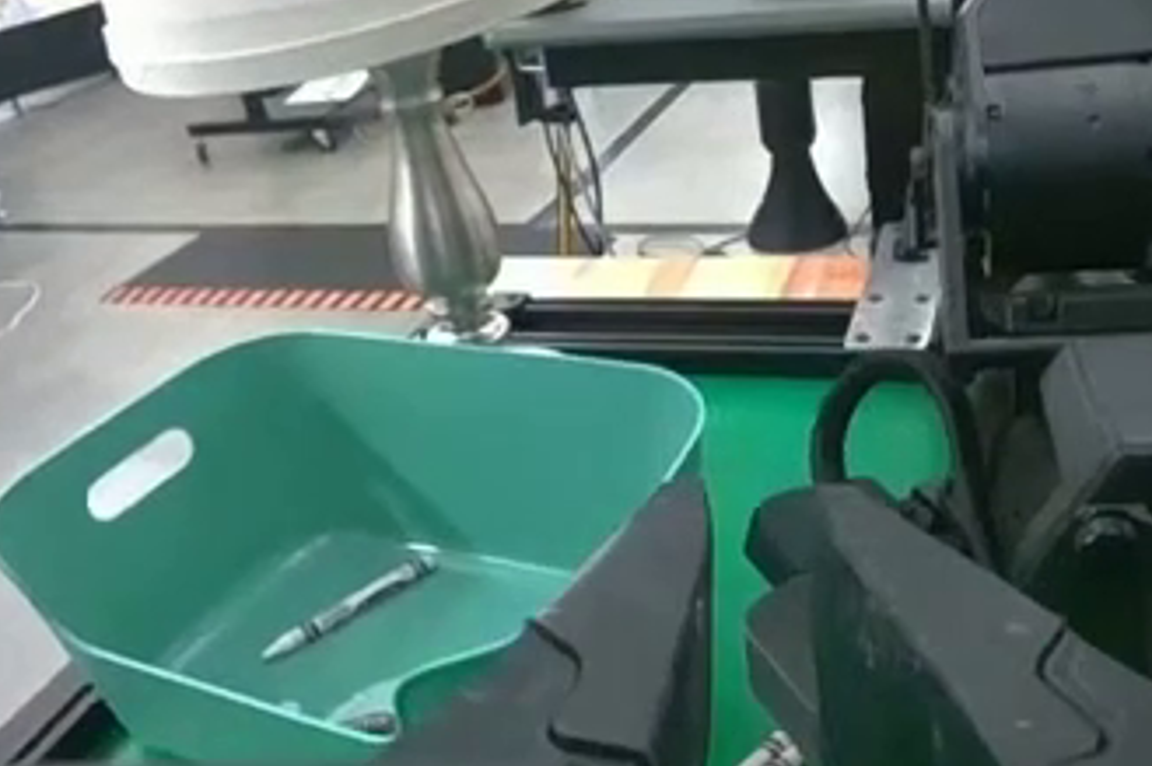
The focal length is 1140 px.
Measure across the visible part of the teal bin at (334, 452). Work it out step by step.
Actual size ≈ 22.5 cm
Edges: (98, 692), (532, 354)
Apparent size = √((532 - 98)² + (692 - 354)²) = 550 px
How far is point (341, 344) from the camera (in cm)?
56.7
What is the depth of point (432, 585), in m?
0.560
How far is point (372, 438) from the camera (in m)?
0.581
